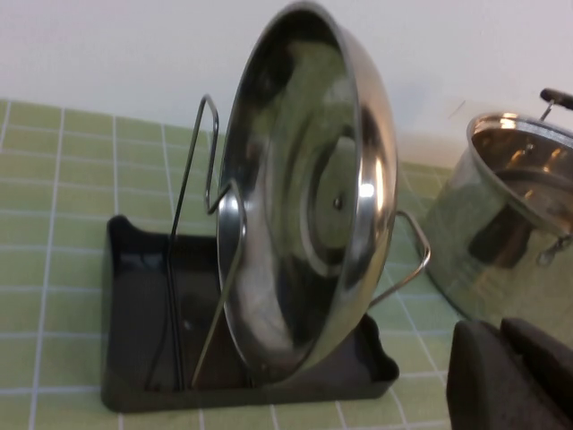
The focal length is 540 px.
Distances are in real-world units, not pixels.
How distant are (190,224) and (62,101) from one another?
0.218 meters

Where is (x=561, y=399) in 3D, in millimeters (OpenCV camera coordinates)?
(44, 28, 86)

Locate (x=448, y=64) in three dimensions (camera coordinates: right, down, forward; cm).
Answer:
(18.7, -17.9, 61.7)

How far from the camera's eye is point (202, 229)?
50.4 centimetres

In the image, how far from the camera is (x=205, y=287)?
44.8 cm

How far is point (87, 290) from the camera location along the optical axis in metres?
0.408

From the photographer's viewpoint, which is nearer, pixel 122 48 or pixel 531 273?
pixel 531 273

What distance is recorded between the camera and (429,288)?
0.539 metres

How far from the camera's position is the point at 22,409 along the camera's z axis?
325 mm

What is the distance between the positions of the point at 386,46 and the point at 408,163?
0.192 m

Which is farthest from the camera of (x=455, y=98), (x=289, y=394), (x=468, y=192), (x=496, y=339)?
(x=455, y=98)

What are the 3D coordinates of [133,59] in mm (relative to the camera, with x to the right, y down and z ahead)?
(-155, -170, 567)

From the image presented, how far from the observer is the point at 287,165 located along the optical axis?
0.382 metres

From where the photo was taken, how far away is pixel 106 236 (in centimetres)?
43.1

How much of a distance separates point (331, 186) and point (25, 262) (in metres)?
0.241

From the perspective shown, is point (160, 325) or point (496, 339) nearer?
point (496, 339)

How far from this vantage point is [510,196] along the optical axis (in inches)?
17.50

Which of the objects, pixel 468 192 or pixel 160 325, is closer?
pixel 160 325

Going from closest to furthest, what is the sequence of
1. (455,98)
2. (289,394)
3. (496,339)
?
(496,339)
(289,394)
(455,98)

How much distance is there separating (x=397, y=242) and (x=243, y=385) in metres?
0.268

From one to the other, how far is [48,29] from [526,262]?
0.490 m

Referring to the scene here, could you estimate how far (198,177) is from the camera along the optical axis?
566 mm

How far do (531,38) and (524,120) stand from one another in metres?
0.108
